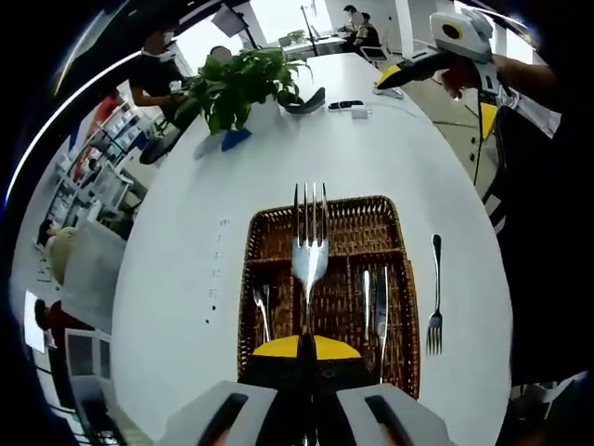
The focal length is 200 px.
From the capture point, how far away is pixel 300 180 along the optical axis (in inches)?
17.01

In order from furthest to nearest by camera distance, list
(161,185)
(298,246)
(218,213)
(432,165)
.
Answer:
(161,185), (218,213), (432,165), (298,246)

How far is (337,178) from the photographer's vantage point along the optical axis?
0.409m

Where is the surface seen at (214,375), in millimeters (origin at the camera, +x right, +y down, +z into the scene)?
(-180, 260, 281)

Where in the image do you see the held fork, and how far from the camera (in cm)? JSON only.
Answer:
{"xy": [309, 251], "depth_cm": 13.5}

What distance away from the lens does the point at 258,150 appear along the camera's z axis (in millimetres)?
532

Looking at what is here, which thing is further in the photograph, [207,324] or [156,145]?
[156,145]

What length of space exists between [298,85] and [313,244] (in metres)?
0.983

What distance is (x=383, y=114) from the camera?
1.601ft

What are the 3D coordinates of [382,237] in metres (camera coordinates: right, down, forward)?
(0.129, -0.006, 0.321)

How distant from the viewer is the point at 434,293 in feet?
0.859

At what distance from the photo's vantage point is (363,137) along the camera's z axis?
455mm

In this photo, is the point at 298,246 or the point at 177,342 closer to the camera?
the point at 298,246

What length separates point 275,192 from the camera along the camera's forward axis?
1.425 feet

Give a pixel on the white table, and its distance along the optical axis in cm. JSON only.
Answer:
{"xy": [176, 279], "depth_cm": 40.2}

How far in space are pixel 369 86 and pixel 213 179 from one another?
71.9 centimetres

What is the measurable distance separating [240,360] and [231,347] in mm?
69

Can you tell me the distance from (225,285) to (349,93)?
30.80 inches

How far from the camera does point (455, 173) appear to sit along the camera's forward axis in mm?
344

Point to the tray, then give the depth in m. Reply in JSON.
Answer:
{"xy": [268, 228], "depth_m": 0.379}
